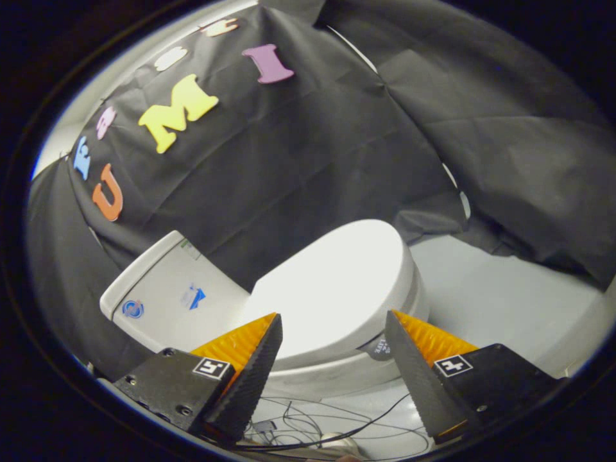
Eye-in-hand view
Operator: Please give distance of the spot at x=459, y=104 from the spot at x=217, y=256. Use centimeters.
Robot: approx. 130.3 centimeters
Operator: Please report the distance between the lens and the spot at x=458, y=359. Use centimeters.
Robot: approx. 5.6 centimeters
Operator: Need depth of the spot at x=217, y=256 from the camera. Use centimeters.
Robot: approx. 107.9 centimeters
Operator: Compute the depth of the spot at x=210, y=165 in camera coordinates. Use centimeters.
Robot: approx. 81.3 centimeters
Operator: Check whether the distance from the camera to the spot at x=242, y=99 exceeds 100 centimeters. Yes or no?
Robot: no
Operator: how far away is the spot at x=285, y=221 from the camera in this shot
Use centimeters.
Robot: approx. 96.0 centimeters
